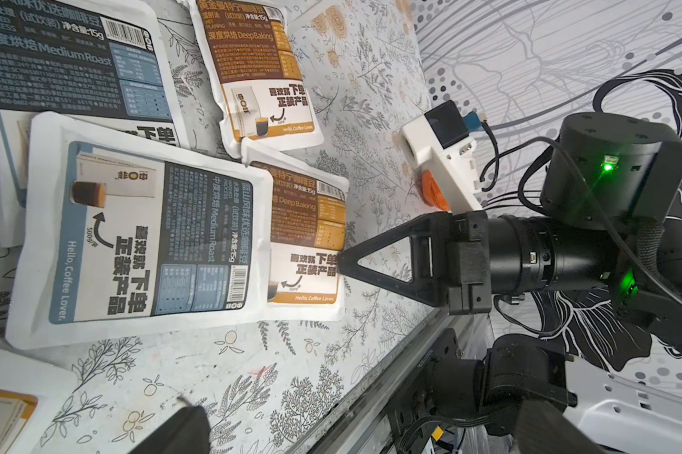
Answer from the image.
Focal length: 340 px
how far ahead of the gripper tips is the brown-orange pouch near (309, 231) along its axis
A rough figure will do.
Something like 169mm.
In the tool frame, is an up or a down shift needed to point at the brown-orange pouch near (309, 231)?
In the tool frame, the vertical direction toward the brown-orange pouch near (309, 231) is down.
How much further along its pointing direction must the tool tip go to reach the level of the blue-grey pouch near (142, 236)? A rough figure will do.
97mm ahead.
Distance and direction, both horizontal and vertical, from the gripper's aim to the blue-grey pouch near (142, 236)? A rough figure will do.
Translate 115mm to the left and 2mm up.
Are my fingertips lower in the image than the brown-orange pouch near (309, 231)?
Yes.
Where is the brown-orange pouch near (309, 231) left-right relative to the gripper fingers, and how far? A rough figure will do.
Roughly 38mm to the left for the brown-orange pouch near (309, 231).
